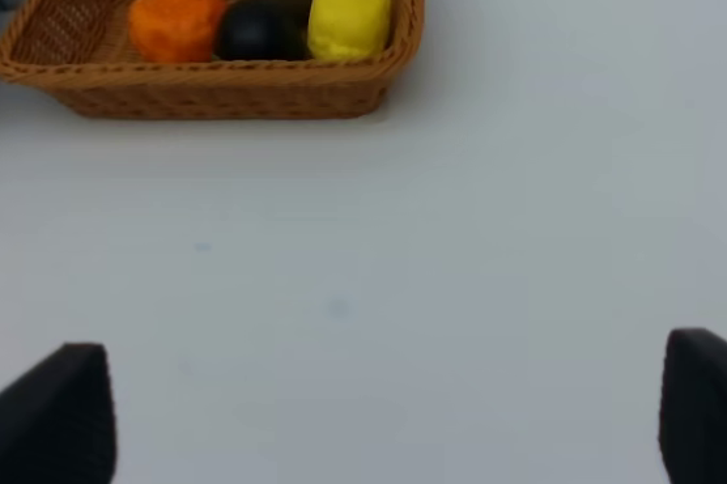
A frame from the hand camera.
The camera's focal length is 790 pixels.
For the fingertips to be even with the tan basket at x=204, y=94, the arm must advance forty-two centimetres.
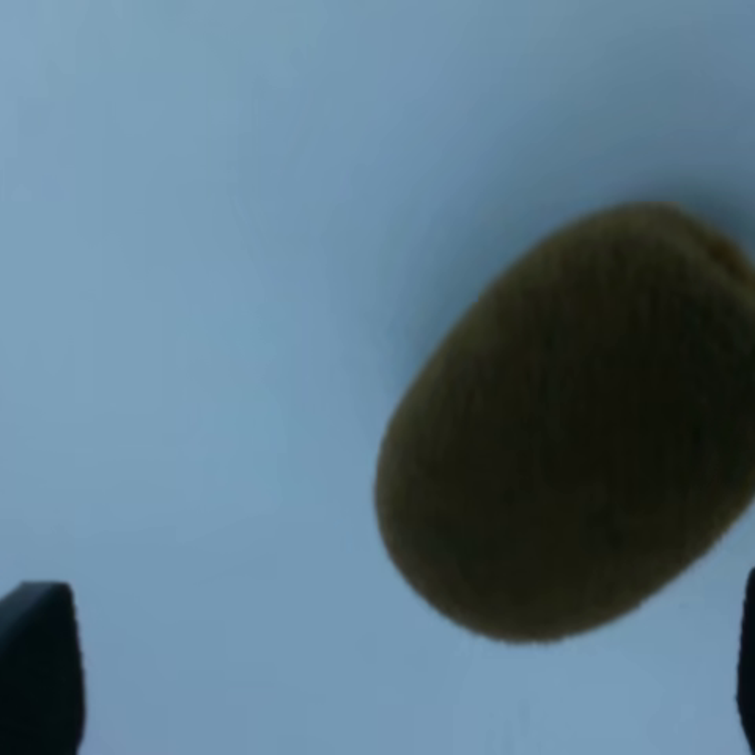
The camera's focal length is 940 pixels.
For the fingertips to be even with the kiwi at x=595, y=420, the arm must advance three centimetres.
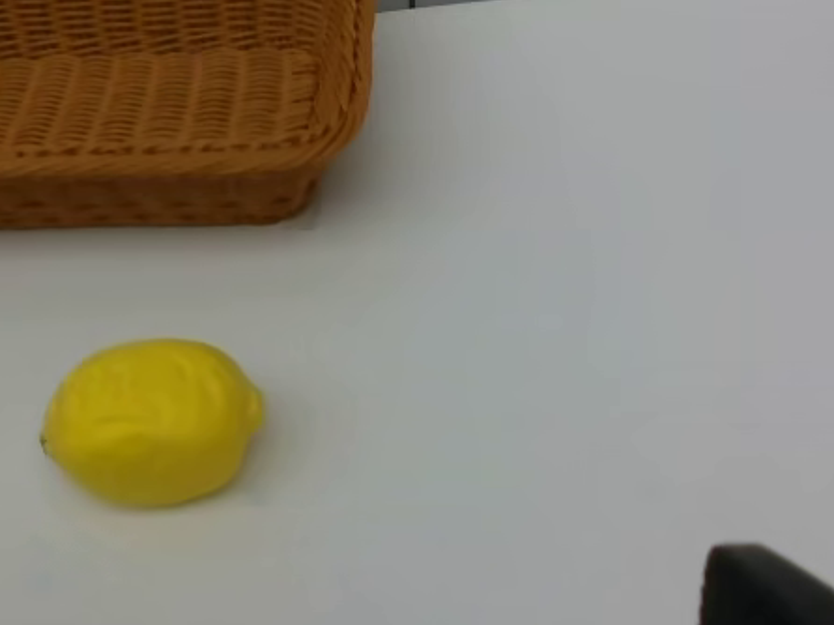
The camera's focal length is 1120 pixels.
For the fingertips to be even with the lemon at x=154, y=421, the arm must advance twenty-eight centimetres.
